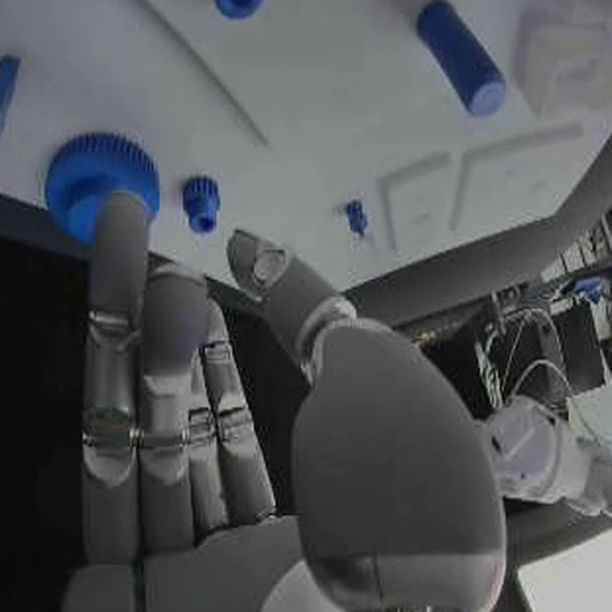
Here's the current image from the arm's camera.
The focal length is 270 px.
Q1. Can you estimate how far the surface at (197, 81) is from the gear at (89, 178)?
(A) 32 mm
(B) 8 mm
(C) 16 mm
(D) 62 mm
A1. (D)

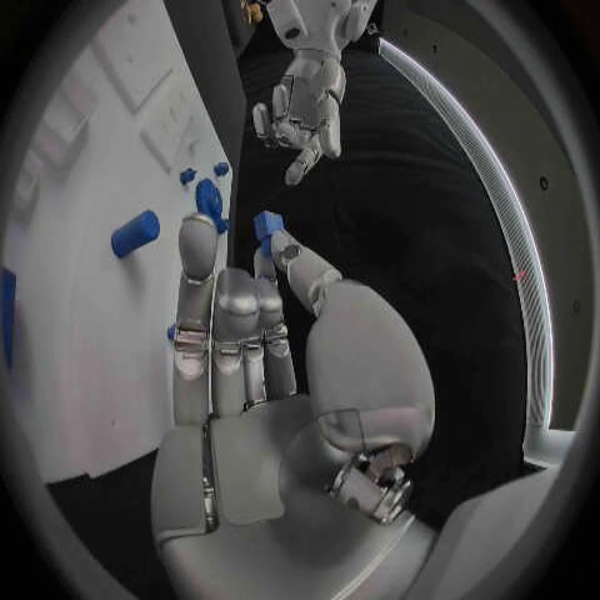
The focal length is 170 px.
Q2. Can you estimate how far the surface at (161, 266) is from the surface at (159, 379)?
(A) 38 mm
(B) 56 mm
(C) 83 mm
(D) 26 mm
A2. (C)

